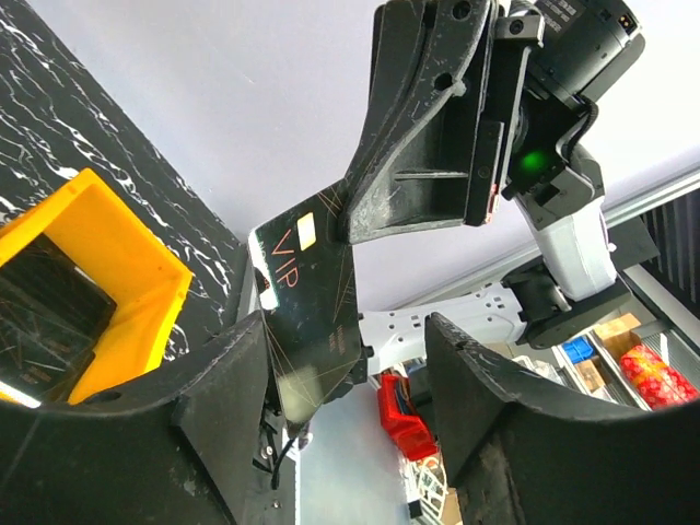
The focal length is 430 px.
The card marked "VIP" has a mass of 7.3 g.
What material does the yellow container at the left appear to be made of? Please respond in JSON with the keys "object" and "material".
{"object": "yellow container", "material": "plastic"}
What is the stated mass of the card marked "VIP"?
7.3 g
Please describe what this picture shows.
A black card marked "VIP" is held by the gripper of another robot arm, with the dark fingers of the camera's own gripper in the foreground, a yellow container at the left, and cluttered shelves in the background.
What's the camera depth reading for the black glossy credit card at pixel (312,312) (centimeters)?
15
